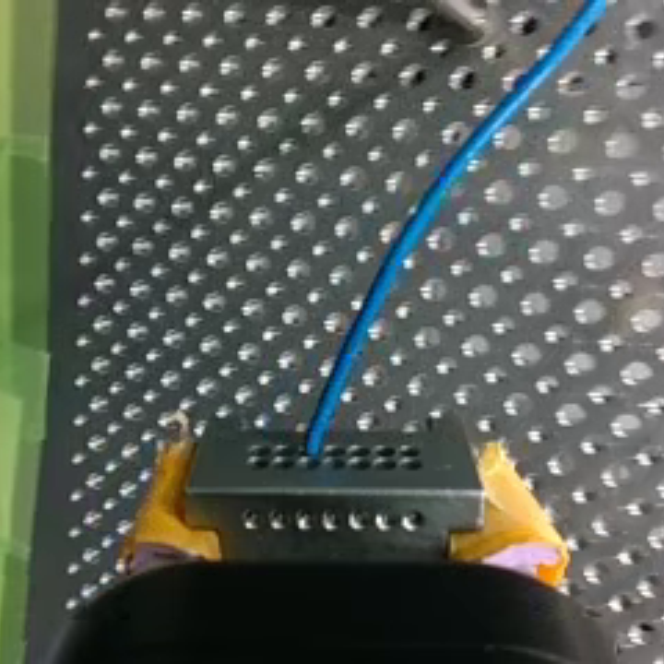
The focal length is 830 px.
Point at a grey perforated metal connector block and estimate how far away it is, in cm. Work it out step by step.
Pixel: (369, 502)
Opposite edges: (186, 498), (479, 487)
Size in pixels = √((479 - 186)² + (498 - 487)²) = 293 px
Real size ≈ 4.0 cm
Distance = focal length · real size / size in pixels = 830 · 4.0 / 293 = 11.3 cm
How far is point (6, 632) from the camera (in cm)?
46.3
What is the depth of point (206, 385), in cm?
38.6
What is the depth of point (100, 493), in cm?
41.9
